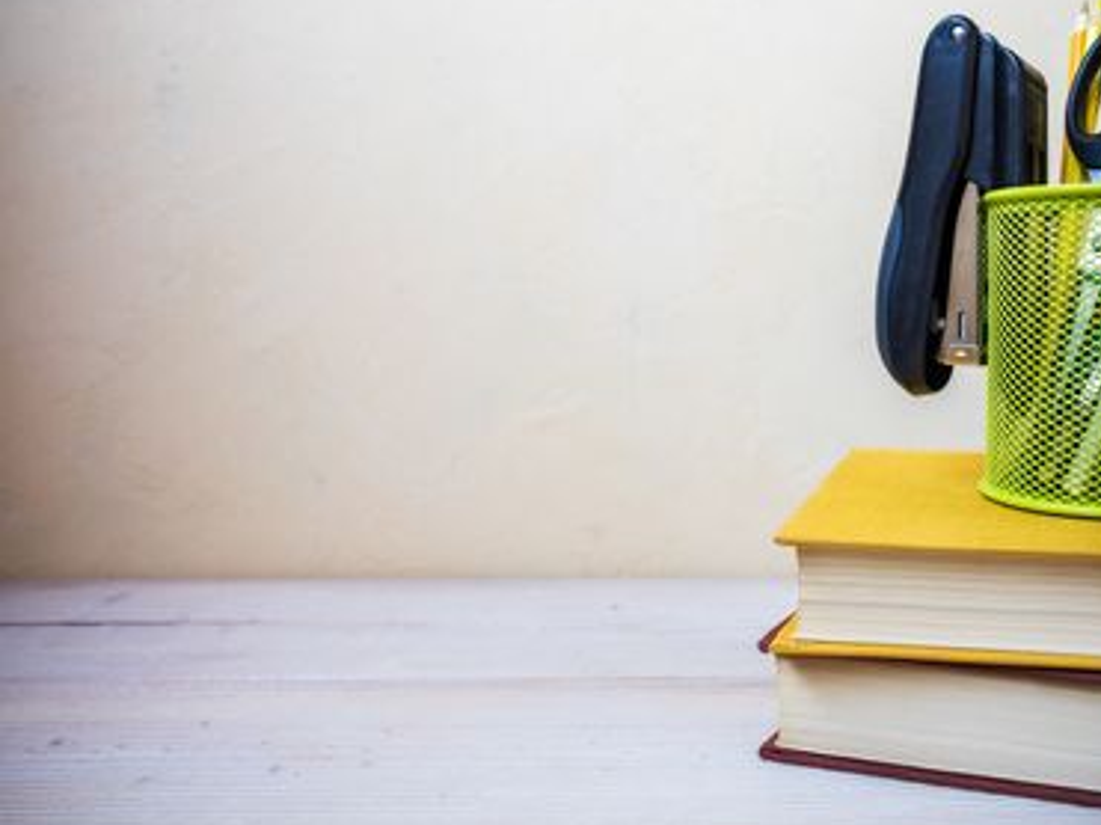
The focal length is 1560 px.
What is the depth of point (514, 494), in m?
0.643
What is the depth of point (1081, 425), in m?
0.458
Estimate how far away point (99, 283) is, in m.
0.647
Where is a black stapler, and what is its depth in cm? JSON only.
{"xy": [948, 197], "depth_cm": 51.1}
